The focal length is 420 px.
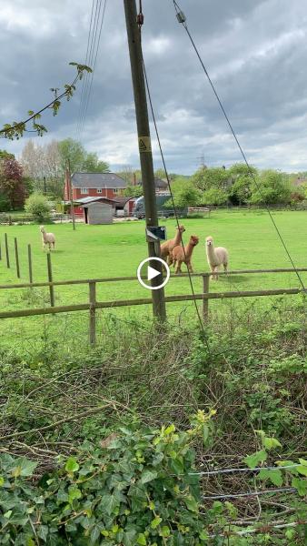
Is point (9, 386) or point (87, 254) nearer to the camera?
point (9, 386)

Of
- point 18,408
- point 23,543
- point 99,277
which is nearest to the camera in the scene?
point 23,543

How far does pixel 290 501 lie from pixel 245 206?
66.7 metres

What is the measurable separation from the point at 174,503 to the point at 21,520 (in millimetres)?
547

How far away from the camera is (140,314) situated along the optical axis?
7.68 metres

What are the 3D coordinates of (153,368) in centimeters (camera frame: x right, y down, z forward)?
(0, 80, 356)

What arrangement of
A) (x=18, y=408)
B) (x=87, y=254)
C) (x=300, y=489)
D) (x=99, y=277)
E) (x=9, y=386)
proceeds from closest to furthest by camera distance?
(x=300, y=489)
(x=18, y=408)
(x=9, y=386)
(x=99, y=277)
(x=87, y=254)

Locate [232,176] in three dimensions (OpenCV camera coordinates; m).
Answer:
(14.21, -17.29, 75.50)

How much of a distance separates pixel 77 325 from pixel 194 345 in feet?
8.28

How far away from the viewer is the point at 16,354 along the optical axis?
4320mm

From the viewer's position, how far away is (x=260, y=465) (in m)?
2.67

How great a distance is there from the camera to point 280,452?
2748 mm

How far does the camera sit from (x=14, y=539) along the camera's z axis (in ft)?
4.72

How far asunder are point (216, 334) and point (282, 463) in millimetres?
2287

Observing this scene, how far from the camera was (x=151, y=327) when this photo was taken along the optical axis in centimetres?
445

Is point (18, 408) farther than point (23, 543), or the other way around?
point (18, 408)

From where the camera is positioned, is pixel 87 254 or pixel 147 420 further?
pixel 87 254

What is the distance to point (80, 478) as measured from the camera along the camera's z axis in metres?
1.61

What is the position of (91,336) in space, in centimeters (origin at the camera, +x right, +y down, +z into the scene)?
(-71, 72, 485)

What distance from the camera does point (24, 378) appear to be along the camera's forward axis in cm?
334

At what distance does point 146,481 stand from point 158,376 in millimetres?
1878

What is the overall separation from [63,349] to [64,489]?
2.79m

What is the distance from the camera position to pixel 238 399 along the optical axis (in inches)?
121
